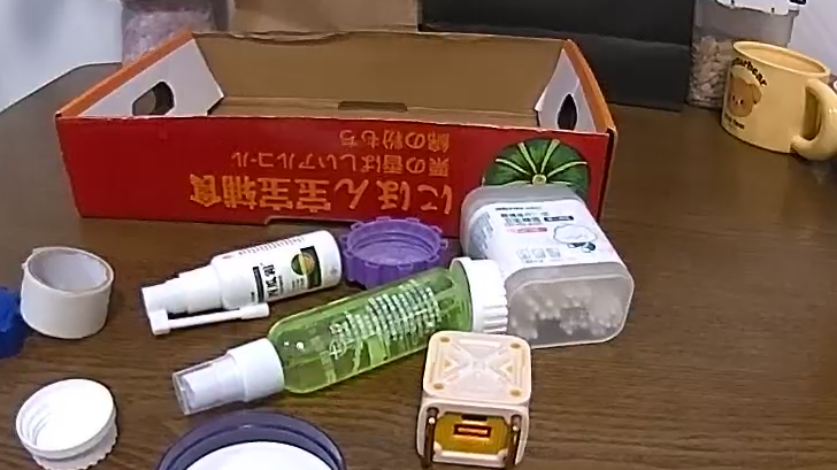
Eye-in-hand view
If a cloth is pulled across the picture starting from the left edge, which gets covered first: the white bottle seen at (x=240, y=284) or the purple lid seen at (x=382, y=253)?

The white bottle

If this image were shown on a transparent display and viewed from its back, is the white bottle seen at (x=240, y=284) to the left or right of the purple lid seen at (x=382, y=253)?

Right

